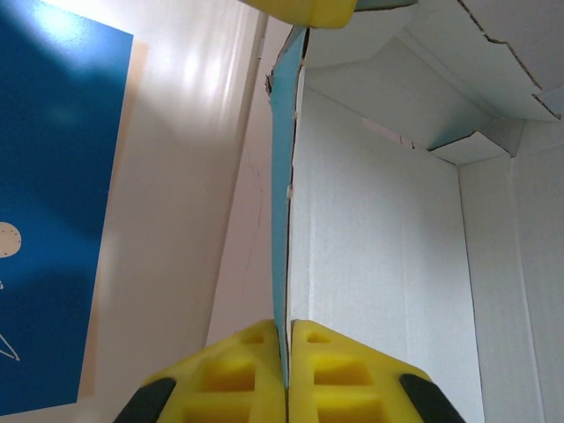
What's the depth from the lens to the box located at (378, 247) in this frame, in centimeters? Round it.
around 16 cm
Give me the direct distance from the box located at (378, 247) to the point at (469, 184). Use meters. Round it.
around 0.07 m
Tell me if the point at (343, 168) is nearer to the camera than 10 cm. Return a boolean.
false
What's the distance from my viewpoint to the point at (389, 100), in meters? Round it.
around 0.16 m
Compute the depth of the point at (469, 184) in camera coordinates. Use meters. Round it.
around 0.18 m
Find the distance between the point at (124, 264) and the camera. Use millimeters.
around 404 mm
